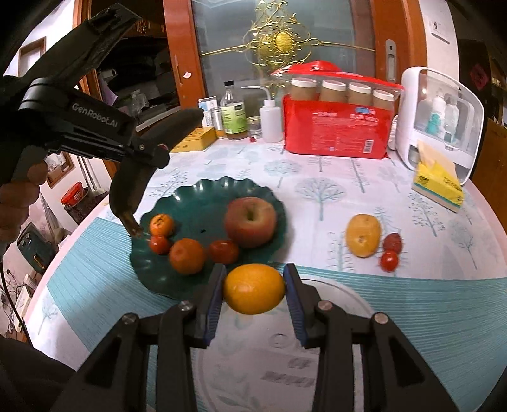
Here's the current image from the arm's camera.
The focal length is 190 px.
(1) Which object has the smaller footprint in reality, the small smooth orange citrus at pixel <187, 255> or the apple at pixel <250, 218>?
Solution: The small smooth orange citrus
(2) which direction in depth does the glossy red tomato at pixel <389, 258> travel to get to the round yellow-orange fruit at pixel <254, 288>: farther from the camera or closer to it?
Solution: Closer
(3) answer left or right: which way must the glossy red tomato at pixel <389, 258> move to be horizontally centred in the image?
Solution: Left
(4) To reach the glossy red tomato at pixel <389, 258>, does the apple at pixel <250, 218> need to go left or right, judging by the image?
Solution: Right
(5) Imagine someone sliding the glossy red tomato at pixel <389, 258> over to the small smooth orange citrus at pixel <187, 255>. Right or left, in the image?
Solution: Left
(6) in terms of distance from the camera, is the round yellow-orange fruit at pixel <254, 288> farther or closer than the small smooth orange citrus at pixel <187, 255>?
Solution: Closer
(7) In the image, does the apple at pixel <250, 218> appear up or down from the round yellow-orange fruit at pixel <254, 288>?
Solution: Up
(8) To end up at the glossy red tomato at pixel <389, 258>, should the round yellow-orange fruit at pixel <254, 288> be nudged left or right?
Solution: Right
